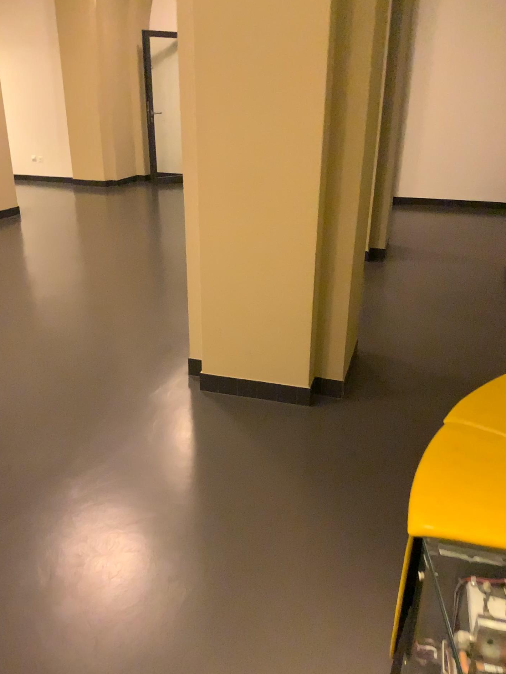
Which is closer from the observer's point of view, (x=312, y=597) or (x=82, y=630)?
(x=82, y=630)

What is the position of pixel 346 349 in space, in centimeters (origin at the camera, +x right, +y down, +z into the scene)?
(45, 6, 271)

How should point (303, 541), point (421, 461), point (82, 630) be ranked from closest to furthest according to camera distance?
1. point (421, 461)
2. point (82, 630)
3. point (303, 541)

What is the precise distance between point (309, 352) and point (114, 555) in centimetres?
124

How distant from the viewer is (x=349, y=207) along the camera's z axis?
241 cm

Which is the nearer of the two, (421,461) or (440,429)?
(421,461)

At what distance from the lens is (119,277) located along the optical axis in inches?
174

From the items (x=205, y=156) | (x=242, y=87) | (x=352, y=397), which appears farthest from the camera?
(x=352, y=397)

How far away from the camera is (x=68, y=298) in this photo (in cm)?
399

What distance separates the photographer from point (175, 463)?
227 cm

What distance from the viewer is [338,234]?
2.45m

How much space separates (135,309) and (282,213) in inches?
69.0

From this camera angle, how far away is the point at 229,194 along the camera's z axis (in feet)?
7.96

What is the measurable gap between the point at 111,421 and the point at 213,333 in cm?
62

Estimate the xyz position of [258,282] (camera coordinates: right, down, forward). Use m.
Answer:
(0.03, -0.24, 2.54)

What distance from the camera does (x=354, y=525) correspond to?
77.1 inches

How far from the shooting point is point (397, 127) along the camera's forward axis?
471 centimetres

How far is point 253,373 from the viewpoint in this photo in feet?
8.96

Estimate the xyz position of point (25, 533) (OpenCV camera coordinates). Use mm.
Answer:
(-758, 657, 1900)

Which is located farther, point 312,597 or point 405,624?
point 312,597

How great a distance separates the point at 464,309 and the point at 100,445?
8.94 feet

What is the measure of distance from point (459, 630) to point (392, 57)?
4.36m

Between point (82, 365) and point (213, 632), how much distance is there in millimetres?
1833
